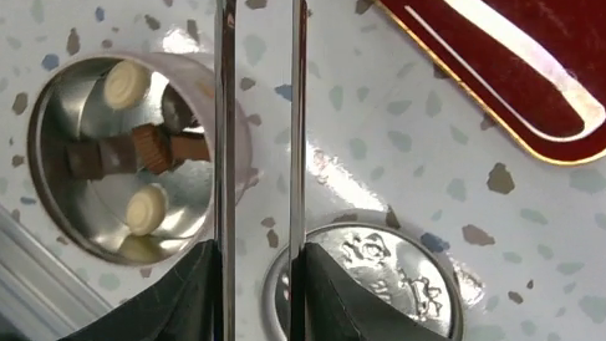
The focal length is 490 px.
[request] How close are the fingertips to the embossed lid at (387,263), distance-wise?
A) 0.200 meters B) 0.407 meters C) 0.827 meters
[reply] A)
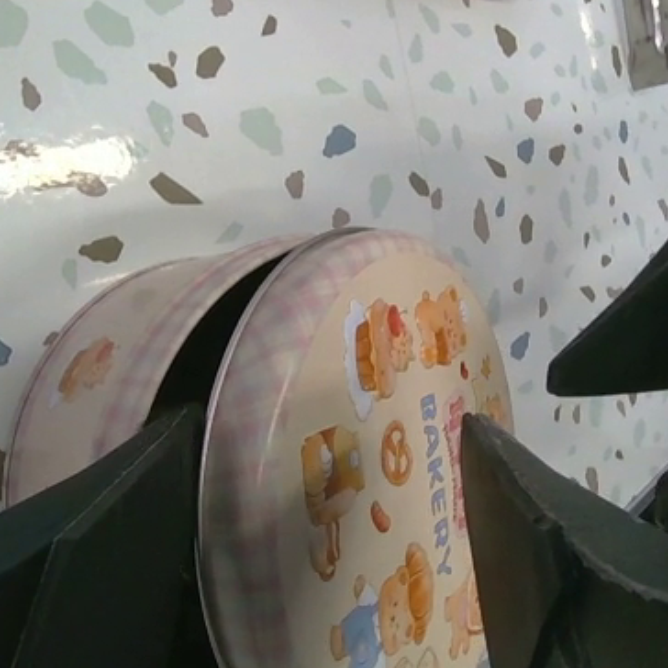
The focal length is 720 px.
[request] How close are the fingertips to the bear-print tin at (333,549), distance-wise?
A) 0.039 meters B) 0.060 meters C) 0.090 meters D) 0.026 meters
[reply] D)
